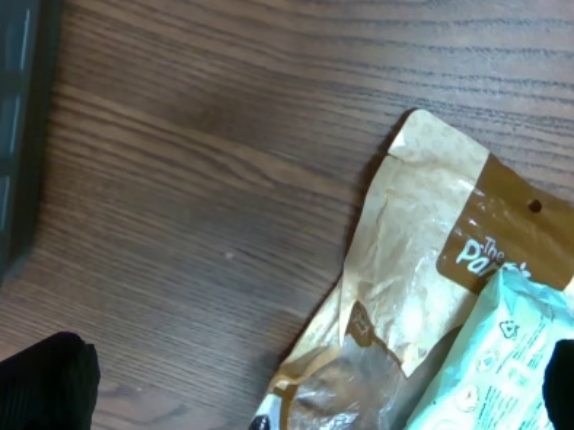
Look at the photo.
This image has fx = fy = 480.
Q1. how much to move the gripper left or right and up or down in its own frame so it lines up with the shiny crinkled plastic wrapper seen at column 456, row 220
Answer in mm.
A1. Right 66 millimetres and down 36 millimetres.

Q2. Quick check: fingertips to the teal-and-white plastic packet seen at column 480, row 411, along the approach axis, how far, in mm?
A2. Around 78 millimetres.

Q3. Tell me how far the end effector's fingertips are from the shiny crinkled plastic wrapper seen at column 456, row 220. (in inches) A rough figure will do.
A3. Around 6 inches.

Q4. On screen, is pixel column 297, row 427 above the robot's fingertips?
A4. No.

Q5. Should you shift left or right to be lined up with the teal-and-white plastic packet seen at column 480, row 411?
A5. Right.

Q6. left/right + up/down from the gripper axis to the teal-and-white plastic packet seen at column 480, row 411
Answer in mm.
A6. Right 76 millimetres and down 111 millimetres.

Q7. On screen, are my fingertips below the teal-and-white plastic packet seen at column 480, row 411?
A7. No.

